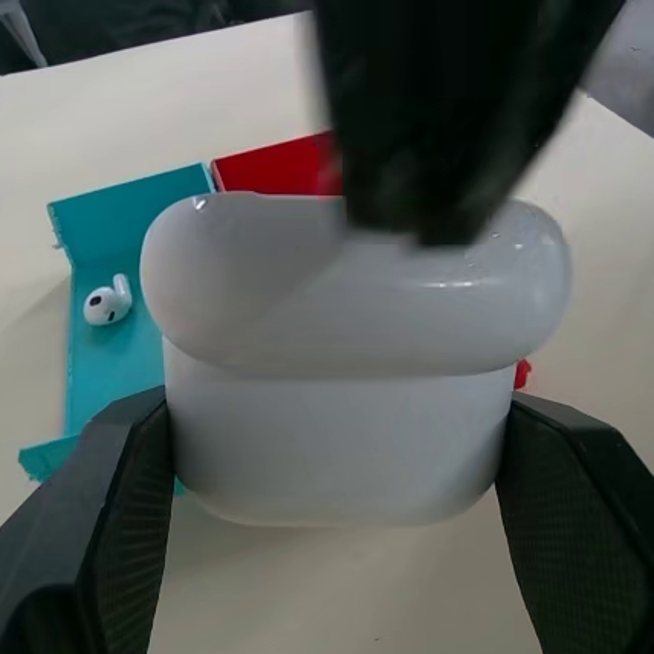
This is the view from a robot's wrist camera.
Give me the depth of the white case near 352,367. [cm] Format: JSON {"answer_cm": 8}
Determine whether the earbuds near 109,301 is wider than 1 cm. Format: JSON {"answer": true}
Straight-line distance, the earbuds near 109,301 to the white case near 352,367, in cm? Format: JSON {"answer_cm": 21}
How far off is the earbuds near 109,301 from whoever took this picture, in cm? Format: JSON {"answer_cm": 26}
